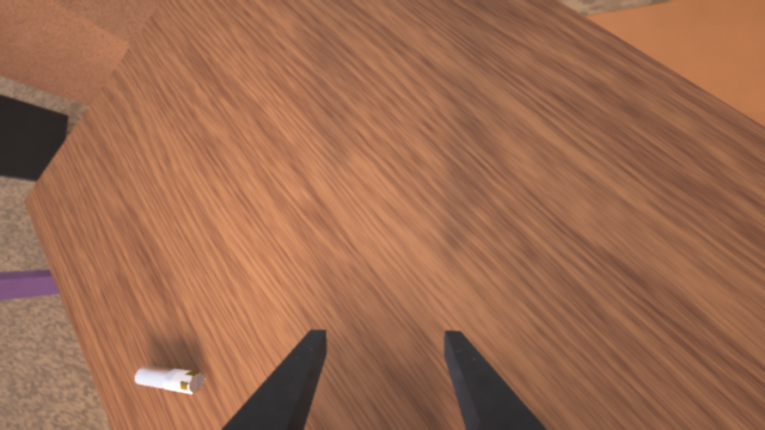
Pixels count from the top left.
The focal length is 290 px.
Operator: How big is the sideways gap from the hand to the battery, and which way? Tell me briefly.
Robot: Something like 4.8 inches left.
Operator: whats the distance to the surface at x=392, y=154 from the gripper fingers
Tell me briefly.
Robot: The gap is 3.3 inches.
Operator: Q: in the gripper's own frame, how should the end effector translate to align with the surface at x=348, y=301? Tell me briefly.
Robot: 0.7 inches left and 0.0 inches up.
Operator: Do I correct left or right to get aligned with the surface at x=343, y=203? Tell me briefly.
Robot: Left, that's it.
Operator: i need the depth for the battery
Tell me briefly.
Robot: Around 6.6 inches.
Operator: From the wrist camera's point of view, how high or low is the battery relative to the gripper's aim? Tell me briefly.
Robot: Go 2.1 inches down.
